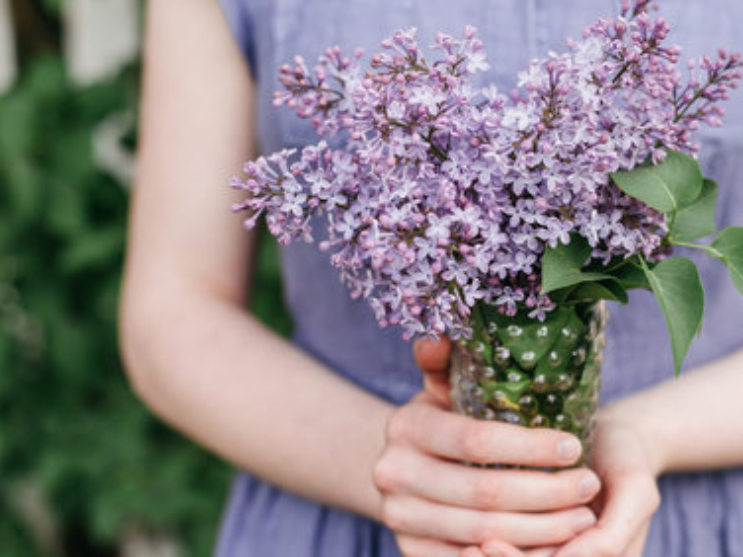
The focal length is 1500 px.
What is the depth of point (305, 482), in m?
0.948
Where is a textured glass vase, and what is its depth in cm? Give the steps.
Position in the image: (532, 368)
Edge pixels: (451, 372), (601, 366)
Apparent size = √((601 - 451)² + (372 - 366)²) = 150 px
Real size ≈ 7.8 cm
Depth = focal length · real size / apparent size = 1500 · 7.8 / 150 = 78.0 cm
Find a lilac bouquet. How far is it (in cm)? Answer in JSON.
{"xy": [510, 198], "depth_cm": 69.6}
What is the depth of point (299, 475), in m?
0.946
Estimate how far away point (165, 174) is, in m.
0.971
